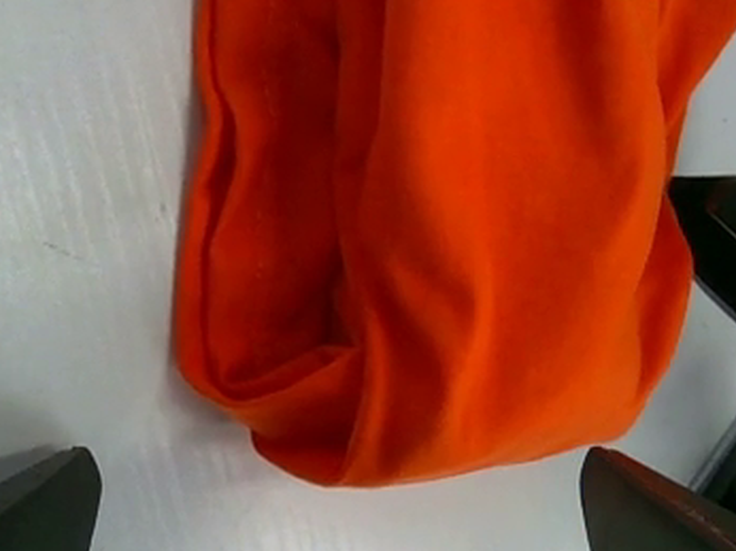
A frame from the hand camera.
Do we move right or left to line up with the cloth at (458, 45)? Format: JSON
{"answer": "right"}
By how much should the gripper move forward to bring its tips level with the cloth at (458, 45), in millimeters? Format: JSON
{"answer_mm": 76}
